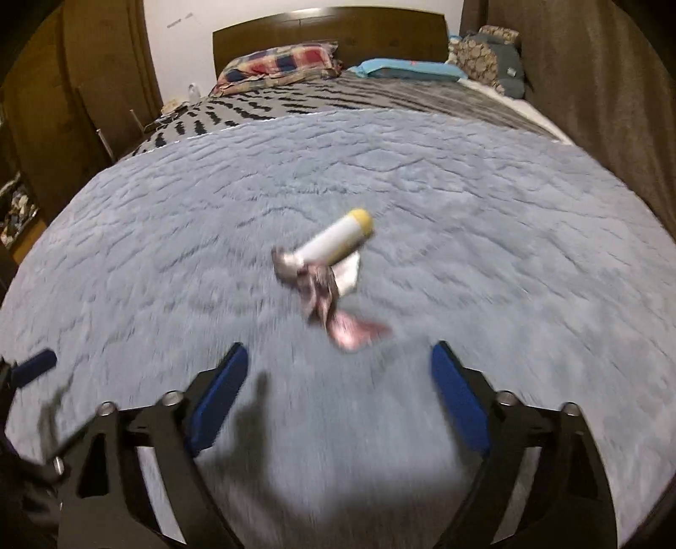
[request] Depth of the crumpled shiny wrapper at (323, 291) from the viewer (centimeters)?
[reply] 14.5
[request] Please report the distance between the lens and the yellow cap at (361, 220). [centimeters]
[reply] 18.2
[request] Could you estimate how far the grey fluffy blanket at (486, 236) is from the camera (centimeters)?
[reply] 18.2
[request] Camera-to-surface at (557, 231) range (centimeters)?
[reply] 19.0
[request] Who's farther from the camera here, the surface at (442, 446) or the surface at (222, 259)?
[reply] surface at (222, 259)
